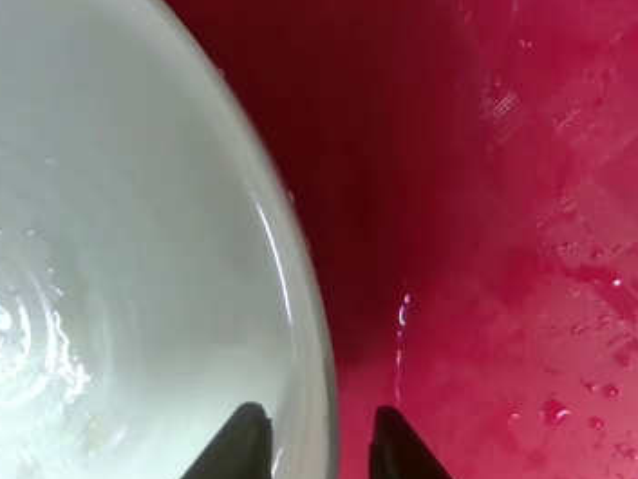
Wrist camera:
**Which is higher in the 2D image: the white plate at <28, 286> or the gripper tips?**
the white plate at <28, 286>

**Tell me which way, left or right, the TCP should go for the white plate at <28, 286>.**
left

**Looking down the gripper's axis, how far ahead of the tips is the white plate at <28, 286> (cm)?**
3.9 centimeters

